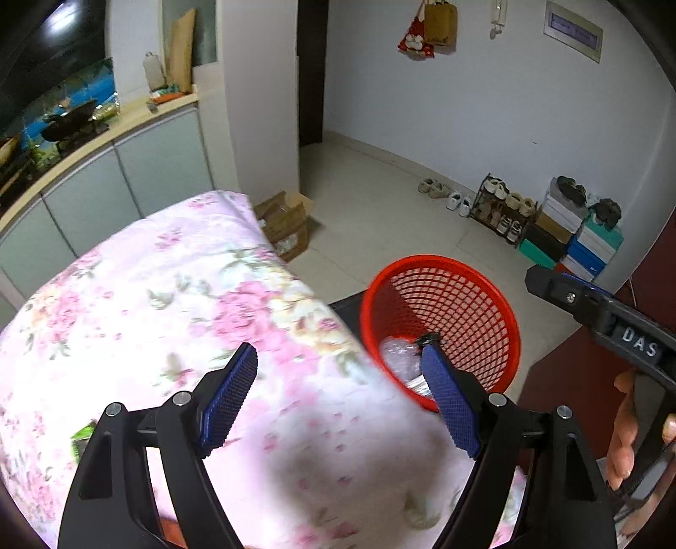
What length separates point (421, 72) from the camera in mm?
1314

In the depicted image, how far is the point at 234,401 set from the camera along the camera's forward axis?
83 mm

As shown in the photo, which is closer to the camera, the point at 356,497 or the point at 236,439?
the point at 356,497

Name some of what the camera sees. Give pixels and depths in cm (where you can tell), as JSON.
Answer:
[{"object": "red mesh basket", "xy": [473, 279]}, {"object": "open cardboard box", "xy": [287, 224], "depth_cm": 107.6}, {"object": "green wrapper", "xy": [83, 437]}, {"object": "pink floral cloth", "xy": [169, 296], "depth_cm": 25.3}]

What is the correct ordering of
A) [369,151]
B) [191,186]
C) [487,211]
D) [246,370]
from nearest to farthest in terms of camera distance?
1. [246,370]
2. [191,186]
3. [487,211]
4. [369,151]

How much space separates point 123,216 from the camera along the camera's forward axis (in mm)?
800

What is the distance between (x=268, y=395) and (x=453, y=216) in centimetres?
166.4

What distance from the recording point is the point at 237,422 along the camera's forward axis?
0.598ft

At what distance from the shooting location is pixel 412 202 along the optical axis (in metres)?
1.610

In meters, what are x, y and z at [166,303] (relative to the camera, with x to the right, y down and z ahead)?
(-0.192, 0.026, 0.247)

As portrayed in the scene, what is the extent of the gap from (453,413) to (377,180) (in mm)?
1871

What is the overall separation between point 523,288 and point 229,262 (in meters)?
1.488

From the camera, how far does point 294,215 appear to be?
1.081 metres

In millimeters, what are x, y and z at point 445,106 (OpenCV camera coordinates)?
(749, -1199, 1385)

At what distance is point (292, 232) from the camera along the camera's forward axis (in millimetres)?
1119

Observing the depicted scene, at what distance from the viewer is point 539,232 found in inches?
48.67

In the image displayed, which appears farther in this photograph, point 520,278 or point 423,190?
point 423,190

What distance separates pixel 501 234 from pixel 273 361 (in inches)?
68.40
